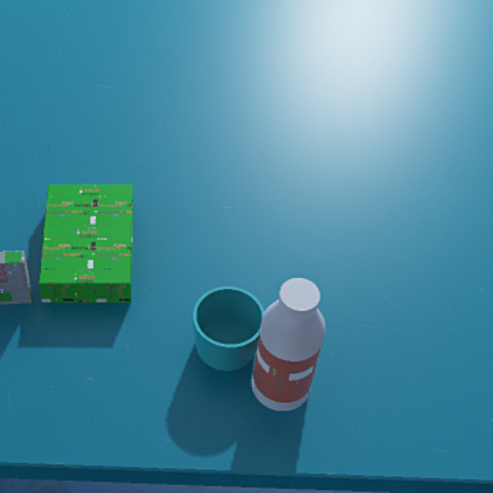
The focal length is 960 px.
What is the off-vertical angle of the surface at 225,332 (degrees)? 90
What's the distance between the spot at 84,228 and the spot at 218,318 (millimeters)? 152
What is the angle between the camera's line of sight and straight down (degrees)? 37
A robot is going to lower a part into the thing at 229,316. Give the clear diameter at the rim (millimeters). 57
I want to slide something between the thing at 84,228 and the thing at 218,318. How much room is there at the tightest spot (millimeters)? 66
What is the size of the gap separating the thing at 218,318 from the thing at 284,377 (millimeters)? 5
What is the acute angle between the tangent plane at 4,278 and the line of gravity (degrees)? 0
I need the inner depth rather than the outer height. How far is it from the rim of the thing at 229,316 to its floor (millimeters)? 44
